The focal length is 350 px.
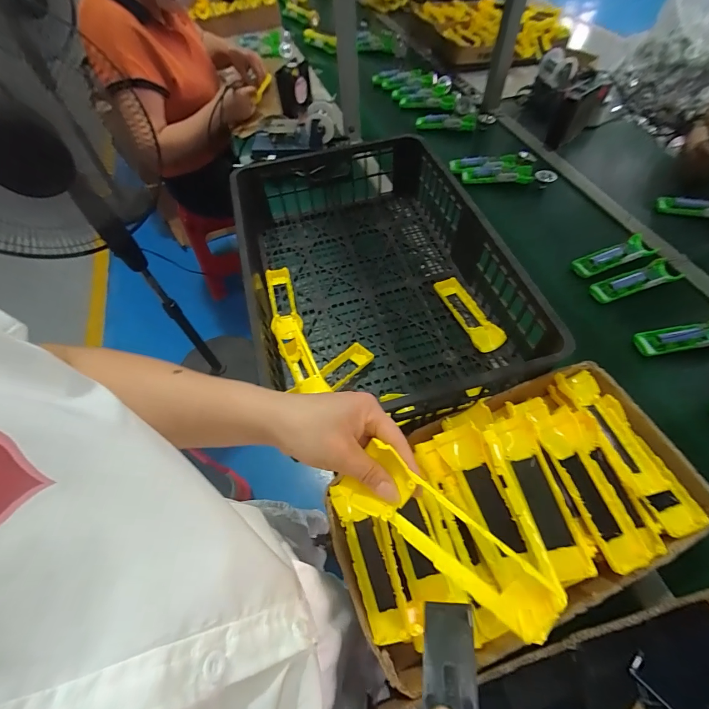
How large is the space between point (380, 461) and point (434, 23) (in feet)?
6.476

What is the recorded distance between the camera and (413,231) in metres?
0.794

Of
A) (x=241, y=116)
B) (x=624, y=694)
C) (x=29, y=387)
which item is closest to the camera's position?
(x=29, y=387)

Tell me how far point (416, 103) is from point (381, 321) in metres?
0.903

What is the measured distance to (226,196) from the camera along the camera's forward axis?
1.295 m

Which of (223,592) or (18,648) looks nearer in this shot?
(18,648)

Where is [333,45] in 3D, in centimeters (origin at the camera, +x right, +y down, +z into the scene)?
(-8.1, -124.8, 142.1)

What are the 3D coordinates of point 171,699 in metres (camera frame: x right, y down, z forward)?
(-0.081, 0.152, 0.157)

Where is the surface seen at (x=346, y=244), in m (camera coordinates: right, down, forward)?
(-0.017, -0.242, 0.776)

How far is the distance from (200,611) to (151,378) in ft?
0.615

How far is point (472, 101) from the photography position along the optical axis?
1.178m

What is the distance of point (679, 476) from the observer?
419mm

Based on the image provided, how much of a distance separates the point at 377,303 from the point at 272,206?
393 mm

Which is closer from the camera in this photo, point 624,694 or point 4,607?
point 4,607

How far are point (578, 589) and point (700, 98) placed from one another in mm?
1639

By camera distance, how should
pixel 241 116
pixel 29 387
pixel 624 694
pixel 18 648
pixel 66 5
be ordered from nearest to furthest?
pixel 18 648
pixel 29 387
pixel 624 694
pixel 241 116
pixel 66 5

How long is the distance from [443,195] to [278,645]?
739 mm

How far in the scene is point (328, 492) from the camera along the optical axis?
43.4 centimetres

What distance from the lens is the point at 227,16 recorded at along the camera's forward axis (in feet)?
5.513

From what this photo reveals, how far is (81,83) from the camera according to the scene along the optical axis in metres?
1.686

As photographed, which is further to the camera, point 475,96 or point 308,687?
point 475,96

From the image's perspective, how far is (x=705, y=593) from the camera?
1.180 feet

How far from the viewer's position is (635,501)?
40.6 centimetres
